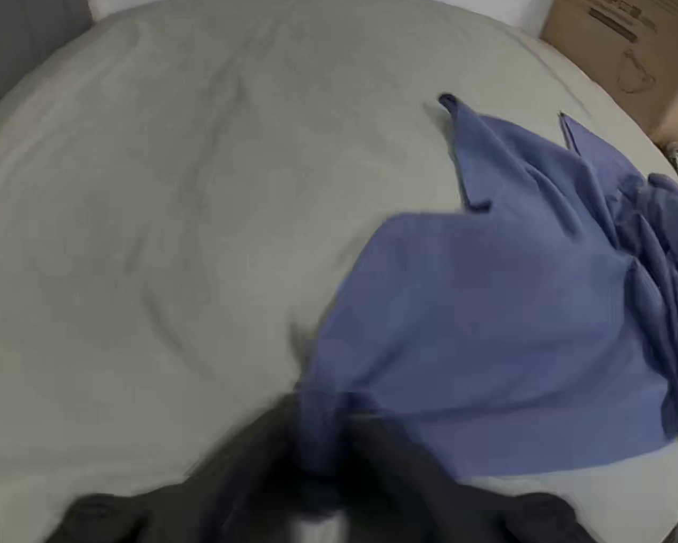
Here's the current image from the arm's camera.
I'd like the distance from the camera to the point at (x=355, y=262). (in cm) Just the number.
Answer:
14.4
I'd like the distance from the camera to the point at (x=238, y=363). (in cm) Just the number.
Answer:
11.5
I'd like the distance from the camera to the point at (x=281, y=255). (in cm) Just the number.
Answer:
14.1
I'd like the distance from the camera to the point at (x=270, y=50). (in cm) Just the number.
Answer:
26.7
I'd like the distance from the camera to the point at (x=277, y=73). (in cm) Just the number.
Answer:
23.5
